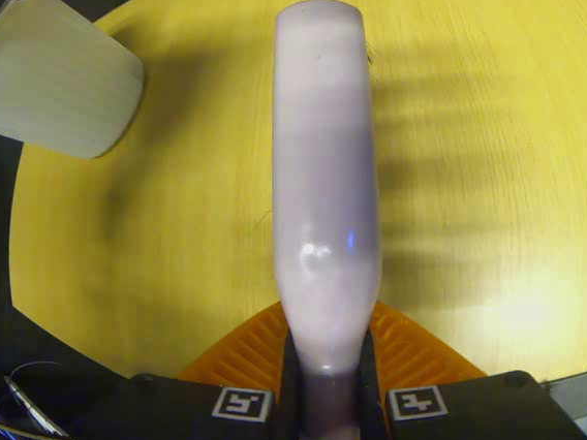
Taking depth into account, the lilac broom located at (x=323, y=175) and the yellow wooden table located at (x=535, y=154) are 163 millimeters apart.
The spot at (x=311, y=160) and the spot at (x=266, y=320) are 73 millimeters apart.
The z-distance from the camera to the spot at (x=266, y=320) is 124 millimeters.
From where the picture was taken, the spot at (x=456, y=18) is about 178 millimeters away.
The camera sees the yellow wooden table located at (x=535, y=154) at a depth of 163 millimeters.
